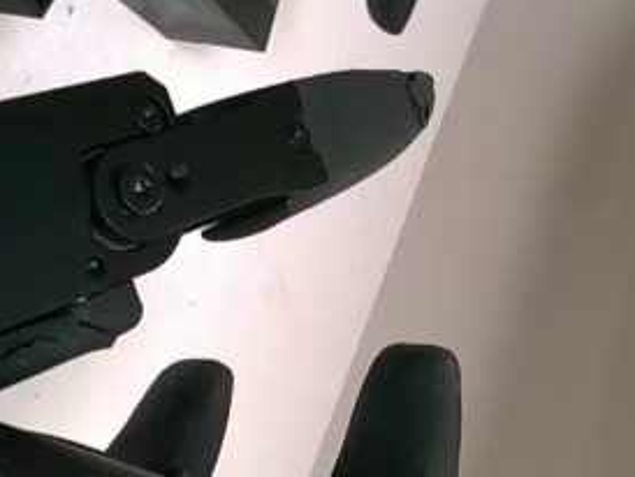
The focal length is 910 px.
Query: Nearer to camera: the surface at [128, 3], or the surface at [422, 239]? Reply in plain English.
Result: It looks like the surface at [128, 3] is nearer.
Query: what is distance of the surface at [490, 438] to the camera
Round it. Reply in plain English.
Result: Approximately 65 cm.
Query: the camera and the surface at [585, 387] more than 100 cm apart?
Result: no
Query: closer one? the surface at [297, 68] / the surface at [483, 42]
Reply in plain English.
Result: the surface at [297, 68]
Query: Check whether the distance from the camera to the surface at [485, 378] is below 90 cm.
Result: yes
